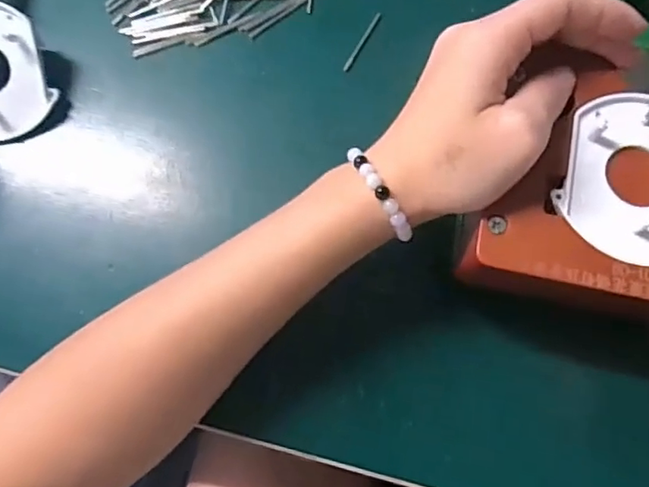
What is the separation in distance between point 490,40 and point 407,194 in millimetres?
64

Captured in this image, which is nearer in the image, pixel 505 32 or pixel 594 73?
pixel 505 32

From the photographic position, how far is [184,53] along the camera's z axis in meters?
0.305

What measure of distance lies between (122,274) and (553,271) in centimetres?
20.3

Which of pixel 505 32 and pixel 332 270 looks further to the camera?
pixel 332 270

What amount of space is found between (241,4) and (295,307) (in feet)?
0.606

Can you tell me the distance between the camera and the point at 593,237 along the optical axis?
0.206 meters

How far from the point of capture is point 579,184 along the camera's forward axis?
21.2cm

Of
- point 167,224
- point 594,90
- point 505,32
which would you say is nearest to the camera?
point 505,32

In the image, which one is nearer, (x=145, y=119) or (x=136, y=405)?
(x=136, y=405)

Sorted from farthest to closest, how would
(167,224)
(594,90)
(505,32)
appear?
(167,224) → (594,90) → (505,32)

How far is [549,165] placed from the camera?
21.0cm

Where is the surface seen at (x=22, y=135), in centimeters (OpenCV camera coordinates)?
(-16.2, -6.0, 29.8)

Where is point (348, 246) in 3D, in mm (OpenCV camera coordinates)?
(10, 0, 212)

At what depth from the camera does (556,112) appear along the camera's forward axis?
20.1 cm

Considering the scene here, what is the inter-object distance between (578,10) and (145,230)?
0.723 ft

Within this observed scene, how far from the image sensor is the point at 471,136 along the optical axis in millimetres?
190

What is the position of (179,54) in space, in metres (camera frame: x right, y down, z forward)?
(-0.081, -0.108, 0.305)

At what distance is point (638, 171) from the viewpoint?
21.4 centimetres

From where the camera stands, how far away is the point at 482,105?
190 mm

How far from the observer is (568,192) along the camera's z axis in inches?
8.32

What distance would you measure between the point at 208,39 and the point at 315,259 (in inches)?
6.55

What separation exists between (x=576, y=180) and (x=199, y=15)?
222 mm
